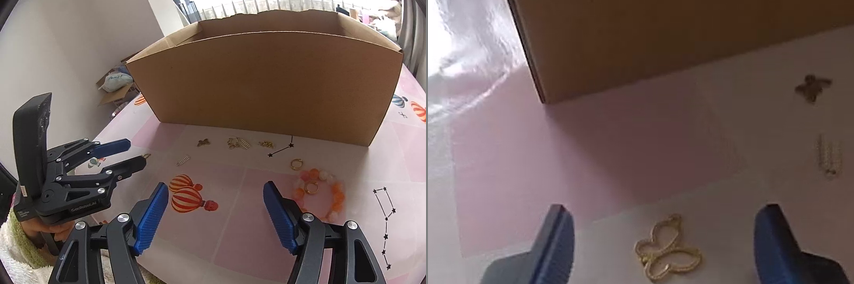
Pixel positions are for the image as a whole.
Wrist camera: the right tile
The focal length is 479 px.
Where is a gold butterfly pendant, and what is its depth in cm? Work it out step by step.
Location: (667, 251)
Endpoints: (640, 264), (685, 242)
Span in pixels = √((685 − 640)² + (264 − 242)²) = 50 px
Actual span ≈ 1.4 cm
Depth = focal length × actual span ÷ span in pixels = 479 × 1.4 ÷ 50 = 13.4 cm
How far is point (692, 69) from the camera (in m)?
0.175
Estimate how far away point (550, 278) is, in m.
0.096
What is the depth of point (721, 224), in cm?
13.5
